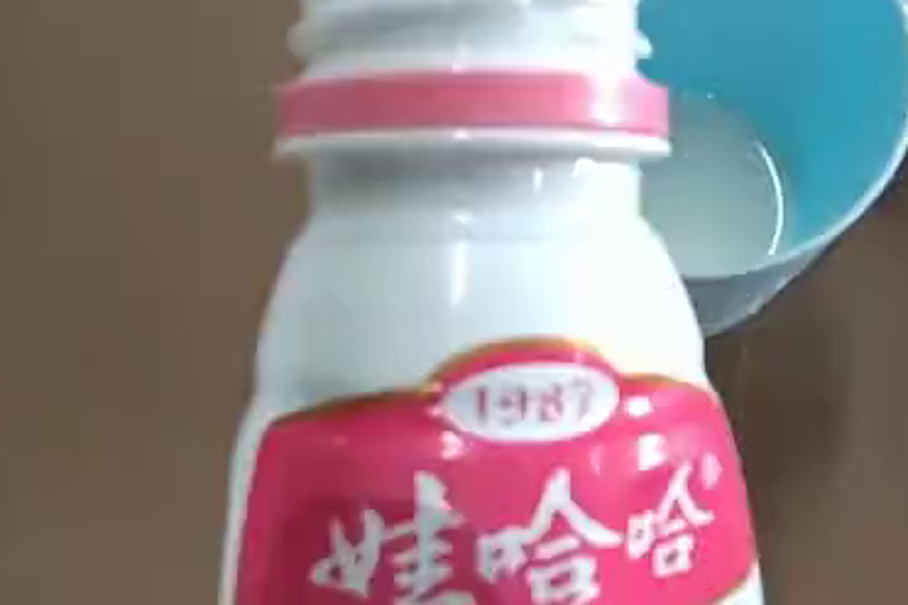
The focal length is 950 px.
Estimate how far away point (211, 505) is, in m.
0.230
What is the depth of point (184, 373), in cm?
23.7
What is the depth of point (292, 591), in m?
0.077
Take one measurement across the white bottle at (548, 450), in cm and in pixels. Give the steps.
Actual size ≈ 4.5 cm
Opposite edges: (233, 450), (735, 450)
Size in pixels = 735 - 233 = 502 px
